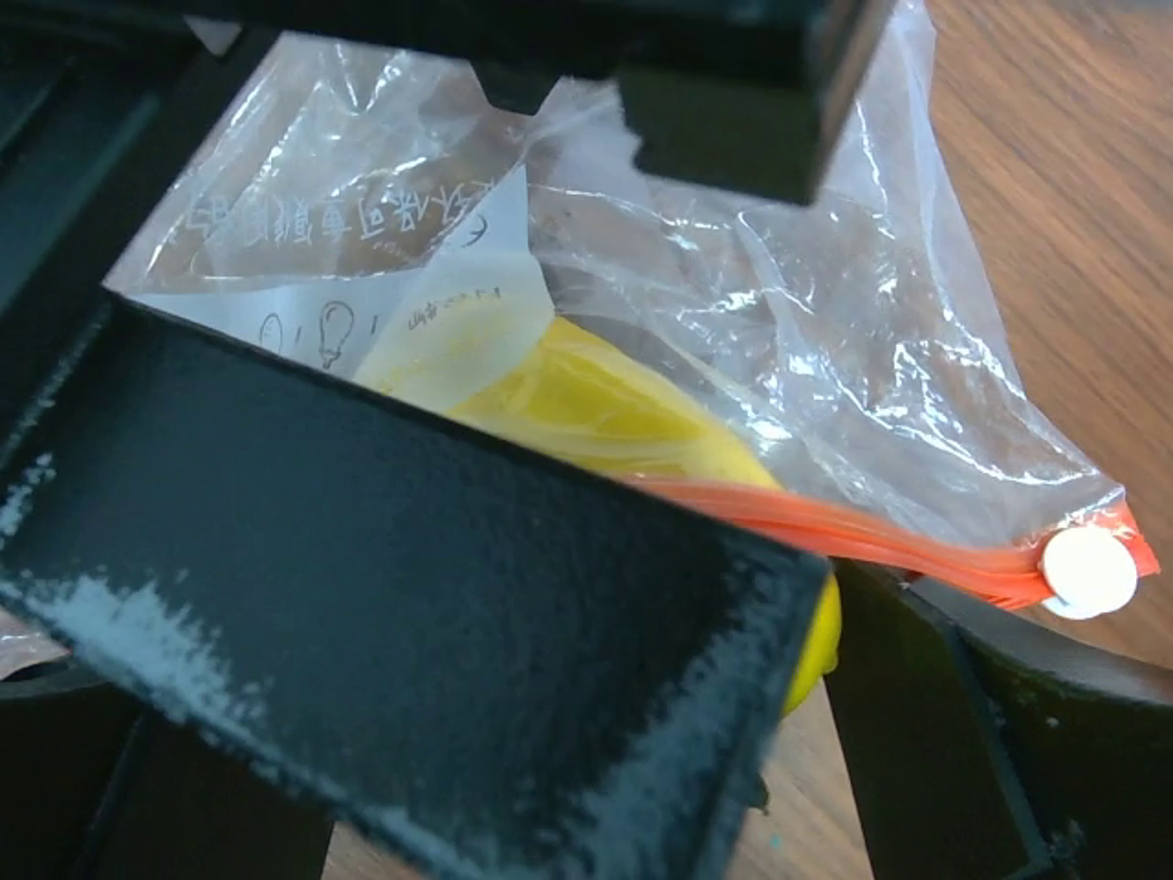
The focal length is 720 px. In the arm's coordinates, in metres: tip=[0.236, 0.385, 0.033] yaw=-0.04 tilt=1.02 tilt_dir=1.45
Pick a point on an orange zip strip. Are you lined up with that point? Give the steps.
Orange zip strip: pixel (992, 567)
Where the gripper would land, going straight down: (585, 539)
Gap right in the image ≈ 0.081 m
Gap up in the image ≈ -0.006 m
Image right, in the arm's axes = (cos(yaw), sin(yaw)) = (cos(-0.04), sin(-0.04)) = (0.999, -0.040)
Image up, in the arm's axes = (-sin(yaw), cos(yaw)) = (0.040, 0.999)
Move = gap right × image right + gap up × image up = 0.081 × (0.999, -0.040) + (-0.006) × (0.040, 0.999) = (0.081, -0.009) m
New position = tip + move = (0.236, 0.385) + (0.081, -0.009) = (0.317, 0.376) m
Distance to move = √(0.081² + (-0.009)²) = 0.081 m
Lined up (within 0.02 m)? 0.081 ≥ 0.02, so no
